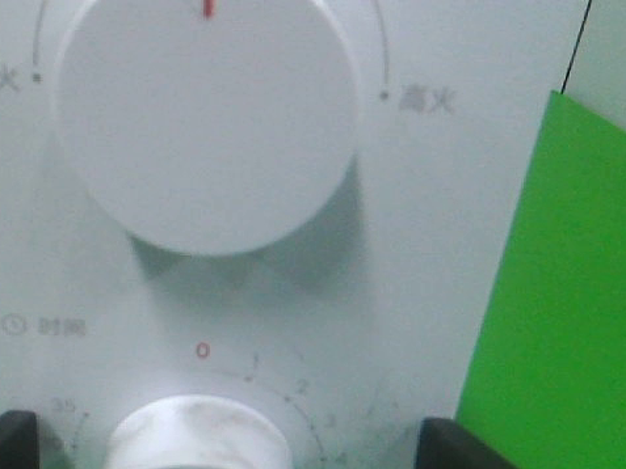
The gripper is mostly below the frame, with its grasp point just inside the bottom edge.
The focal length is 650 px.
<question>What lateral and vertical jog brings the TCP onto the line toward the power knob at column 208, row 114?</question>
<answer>0.4 cm left / 6.4 cm up</answer>
